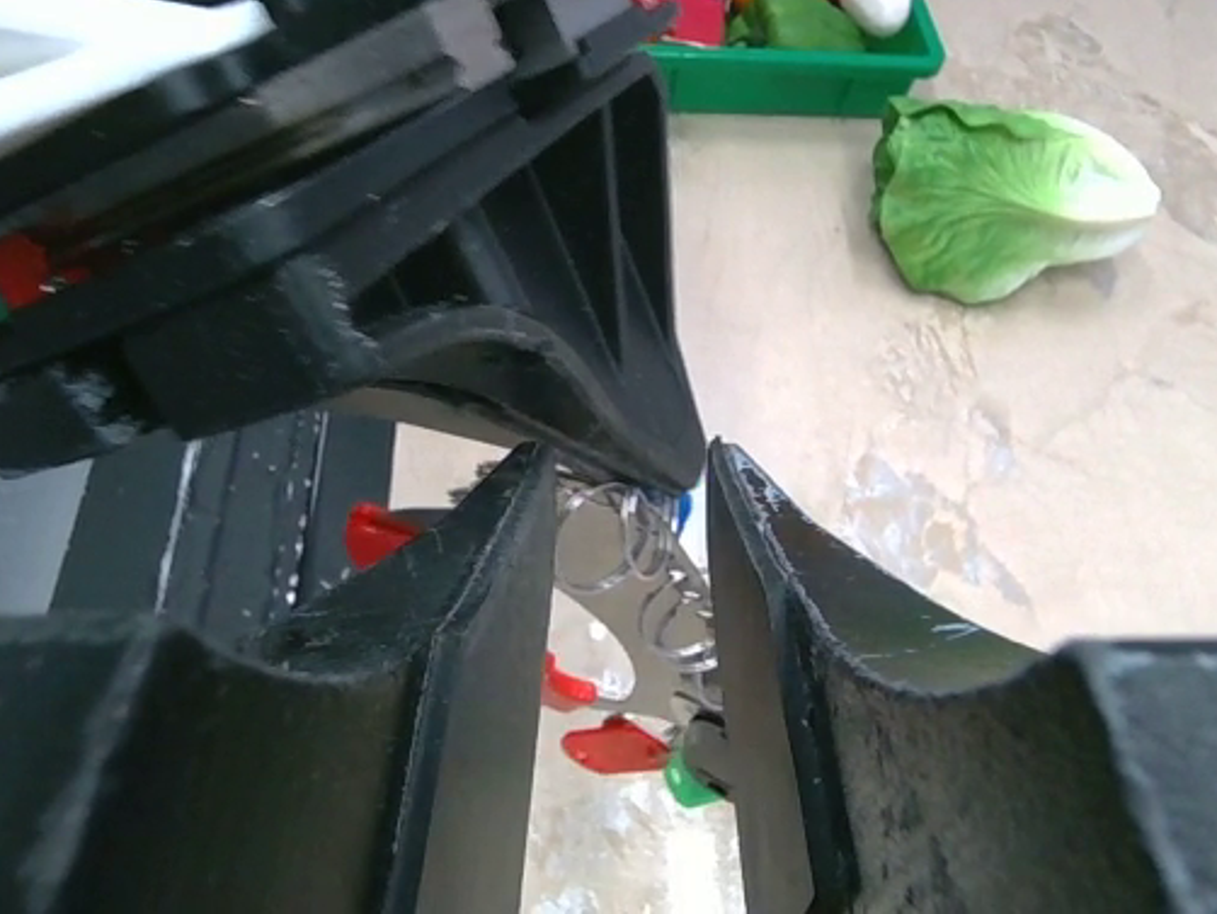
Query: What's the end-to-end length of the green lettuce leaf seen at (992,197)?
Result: 16.8cm
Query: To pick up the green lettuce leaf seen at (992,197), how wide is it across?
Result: 11.3cm
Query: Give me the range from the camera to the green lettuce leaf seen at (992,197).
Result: 57.0cm
